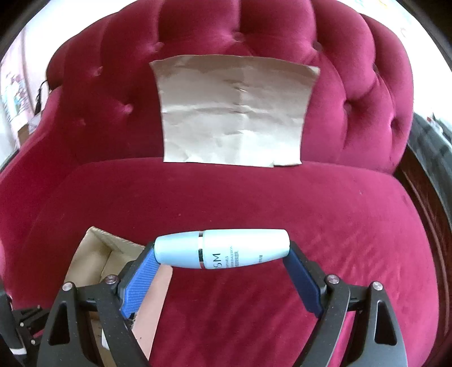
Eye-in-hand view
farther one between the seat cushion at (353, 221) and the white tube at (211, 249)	The seat cushion.
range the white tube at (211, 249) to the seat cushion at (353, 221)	0.288 meters.
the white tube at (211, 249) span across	0.025 meters.
